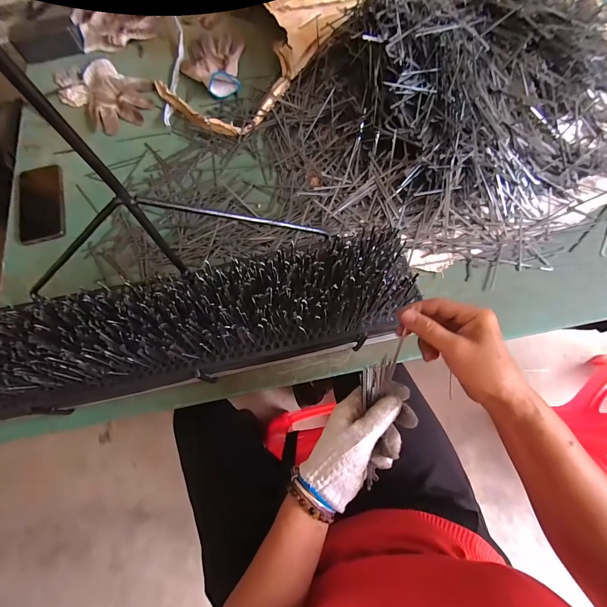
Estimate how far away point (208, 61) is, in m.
0.66
